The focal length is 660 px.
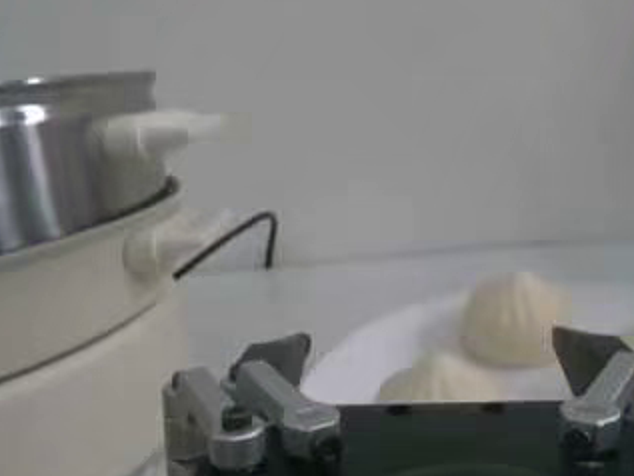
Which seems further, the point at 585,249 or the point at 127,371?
the point at 585,249

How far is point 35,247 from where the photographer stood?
0.316 metres

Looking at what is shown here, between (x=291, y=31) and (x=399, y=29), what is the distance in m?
0.111

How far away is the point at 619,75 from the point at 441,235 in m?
0.260

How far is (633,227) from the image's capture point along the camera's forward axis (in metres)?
0.701

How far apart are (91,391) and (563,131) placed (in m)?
0.539

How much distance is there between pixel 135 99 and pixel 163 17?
13.86 inches

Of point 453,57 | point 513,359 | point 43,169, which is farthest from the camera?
point 453,57

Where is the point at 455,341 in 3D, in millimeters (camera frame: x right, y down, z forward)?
(104, 76, 484)

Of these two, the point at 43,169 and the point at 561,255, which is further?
the point at 561,255

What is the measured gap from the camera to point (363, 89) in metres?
0.690

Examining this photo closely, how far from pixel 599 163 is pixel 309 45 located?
33.9 cm

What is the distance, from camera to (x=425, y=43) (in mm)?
672

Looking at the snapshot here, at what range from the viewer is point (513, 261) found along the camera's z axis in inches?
26.70

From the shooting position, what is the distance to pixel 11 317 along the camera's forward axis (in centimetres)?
31.9

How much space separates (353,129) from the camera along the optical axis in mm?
700

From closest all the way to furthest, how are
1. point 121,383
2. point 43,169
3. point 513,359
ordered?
1. point 43,169
2. point 121,383
3. point 513,359

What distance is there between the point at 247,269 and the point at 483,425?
0.603 metres

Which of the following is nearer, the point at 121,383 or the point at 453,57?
the point at 121,383

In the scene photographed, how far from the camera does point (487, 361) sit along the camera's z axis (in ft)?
1.490

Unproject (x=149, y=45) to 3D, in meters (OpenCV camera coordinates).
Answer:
(-0.168, -0.198, 0.695)

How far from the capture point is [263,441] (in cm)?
14.9

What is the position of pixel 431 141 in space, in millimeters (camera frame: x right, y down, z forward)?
(124, -104, 697)
